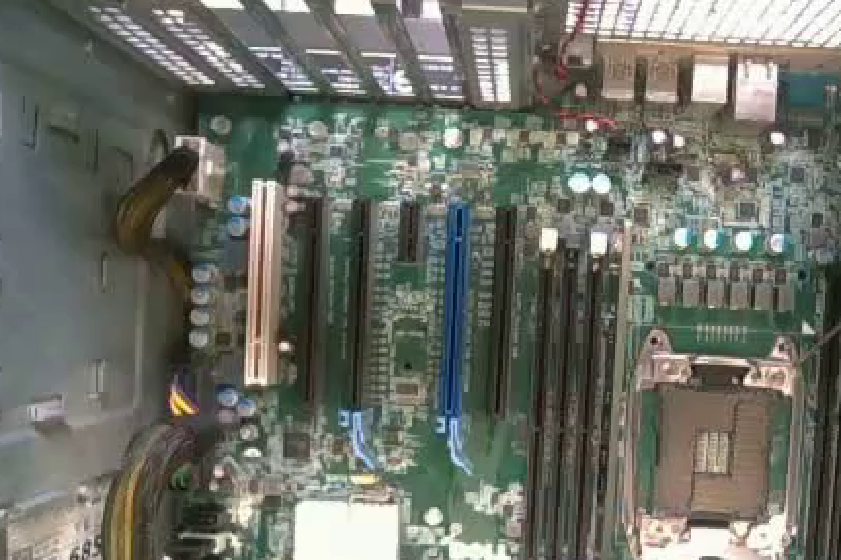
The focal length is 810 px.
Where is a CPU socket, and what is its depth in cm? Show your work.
Pixel: (721, 415)
Edges: (707, 556), (719, 355)
Apparent size = √((719 - 707)² + (556 - 355)²) = 201 px
Real size ≈ 8.7 cm
Distance = focal length × real size / apparent size = 810 × 8.7 / 201 = 35.1 cm
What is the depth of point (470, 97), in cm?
33.0
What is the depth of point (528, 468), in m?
0.348
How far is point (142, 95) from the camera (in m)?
0.309
